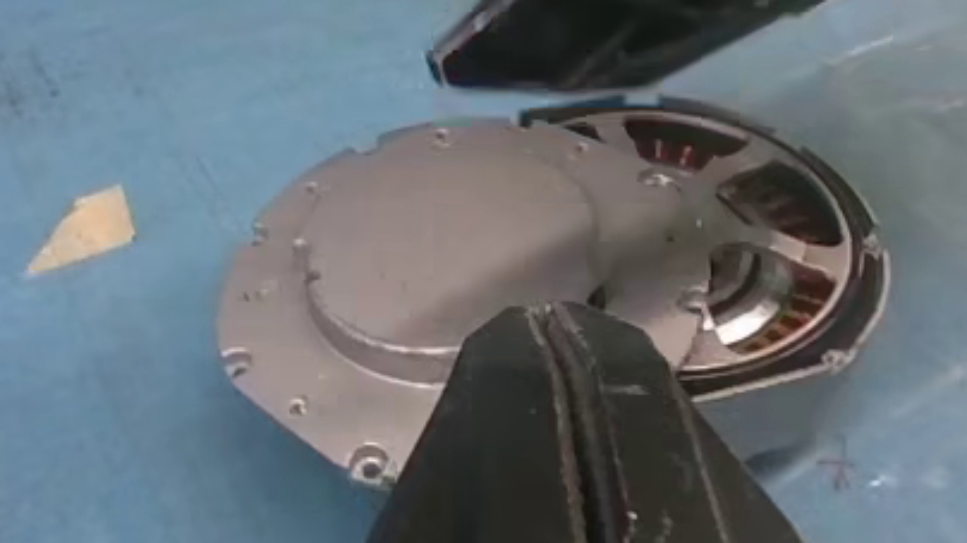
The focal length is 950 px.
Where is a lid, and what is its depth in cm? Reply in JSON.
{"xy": [434, 254], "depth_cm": 17.4}
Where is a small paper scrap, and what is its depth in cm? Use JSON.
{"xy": [80, 228], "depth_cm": 25.1}
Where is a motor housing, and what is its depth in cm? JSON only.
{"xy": [781, 316], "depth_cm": 18.1}
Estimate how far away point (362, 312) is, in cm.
16.5
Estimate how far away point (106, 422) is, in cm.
20.5
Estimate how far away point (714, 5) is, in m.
0.125
